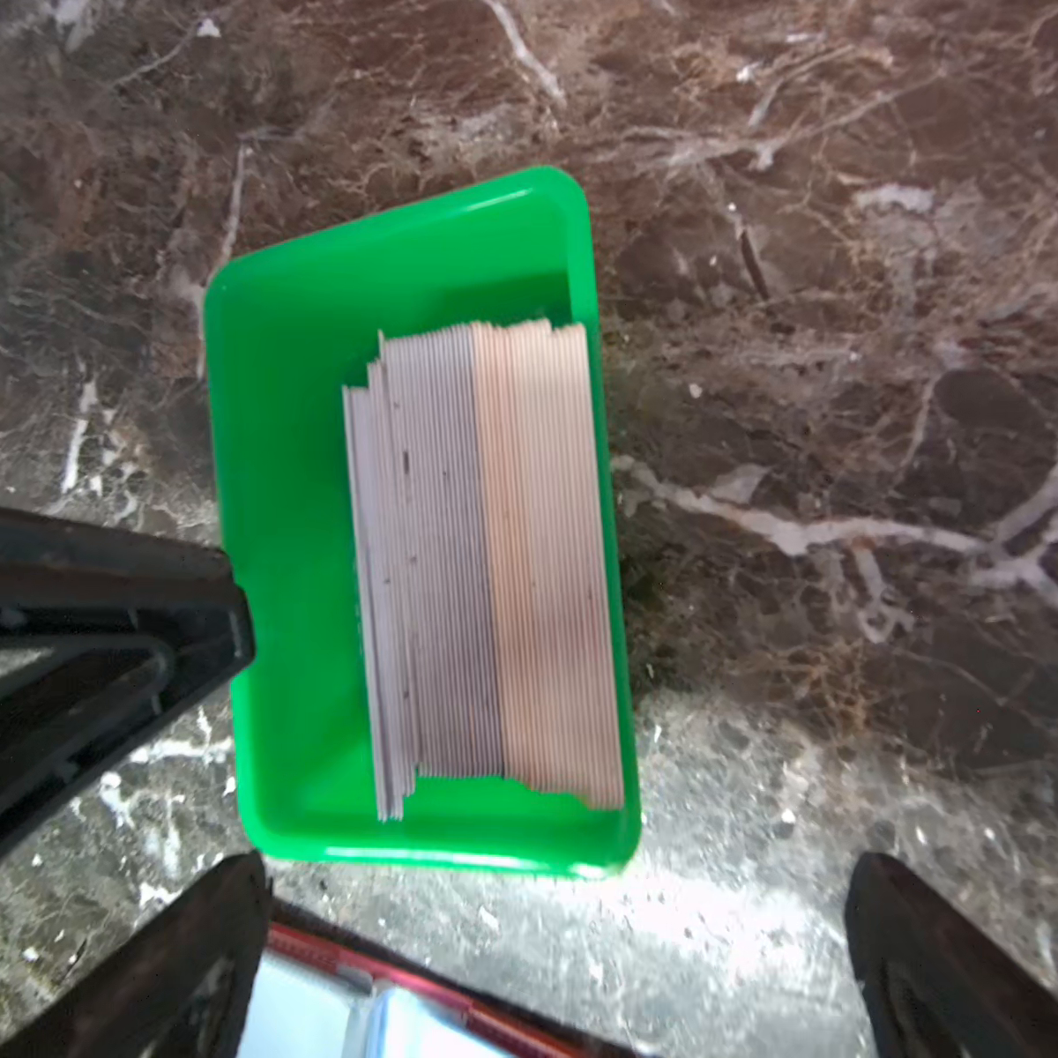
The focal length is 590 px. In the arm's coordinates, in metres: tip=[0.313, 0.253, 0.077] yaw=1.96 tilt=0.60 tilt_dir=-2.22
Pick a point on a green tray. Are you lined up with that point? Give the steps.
Green tray: pixel (485, 255)
Spot straight below the gripper: (585, 829)
Gap right in the picture: about -0.023 m
Gap up in the picture: about 0.113 m
Picture right, in the arm's axes = (cos(yaw), sin(yaw)) = (cos(1.96), sin(1.96)) = (-0.379, 0.925)
Picture up, in the arm's axes = (-sin(yaw), cos(yaw)) = (-0.925, -0.379)
Move = gap right * picture right + gap up * picture up = -0.023 * (-0.379, 0.925) + 0.113 * (-0.925, -0.379) = (-0.096, -0.064) m
Target = tip + move = (0.313, 0.253) + (-0.096, -0.064) = (0.217, 0.189) m
Length of the move = sqrt((-0.096)^2 + (-0.064)^2) = 0.115 m
Lined up (within 0.02 m)? 0.115 >= 0.02, so no
